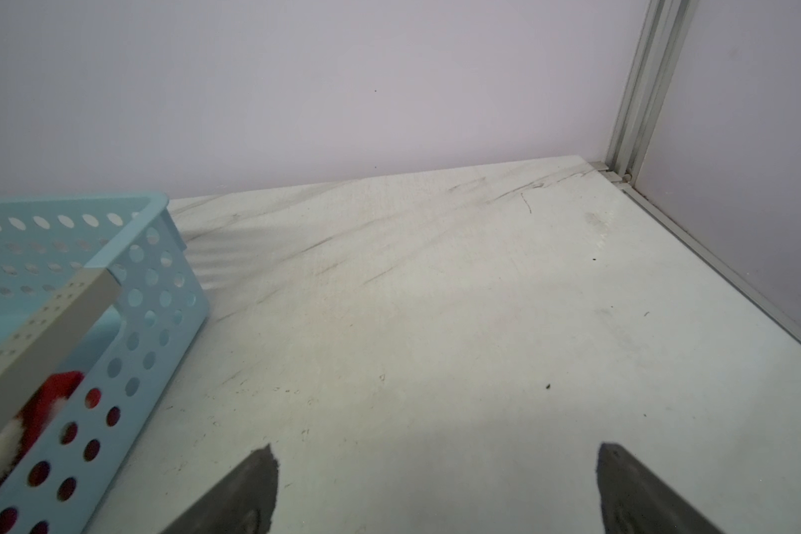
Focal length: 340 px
left-right and up-down from the gripper's centerline to the blue basket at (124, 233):
left 0.151 m, up 0.031 m
forward fingertip travel left to the blue basket:
0.090 m
